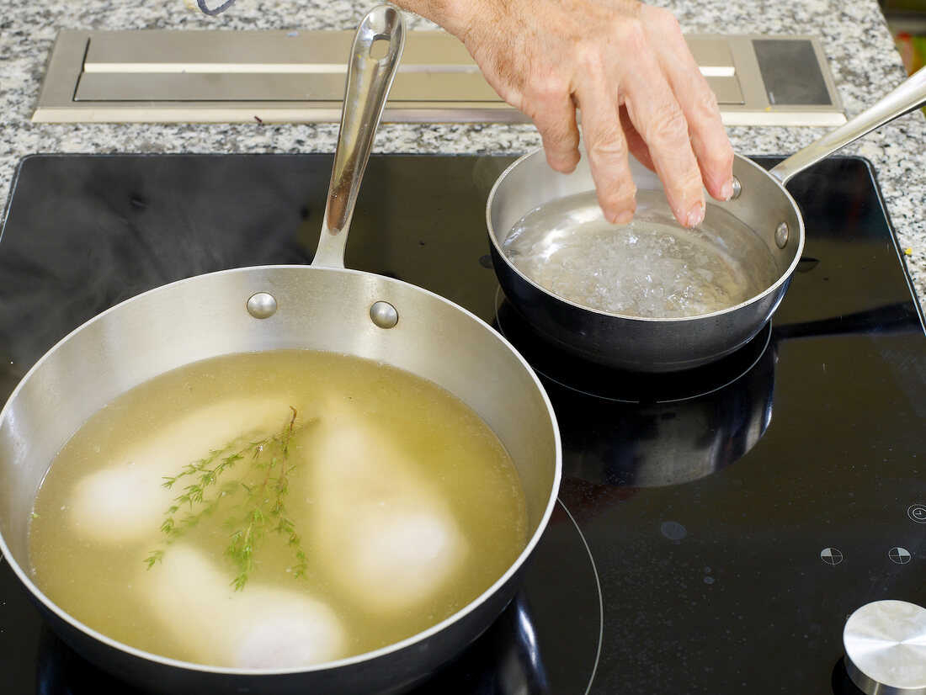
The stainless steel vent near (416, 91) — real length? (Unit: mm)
529 millimeters
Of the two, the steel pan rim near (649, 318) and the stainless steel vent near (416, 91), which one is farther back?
The stainless steel vent
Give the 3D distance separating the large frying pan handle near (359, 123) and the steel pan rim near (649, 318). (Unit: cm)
18.7 centimeters
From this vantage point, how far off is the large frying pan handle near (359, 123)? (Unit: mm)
784 millimeters
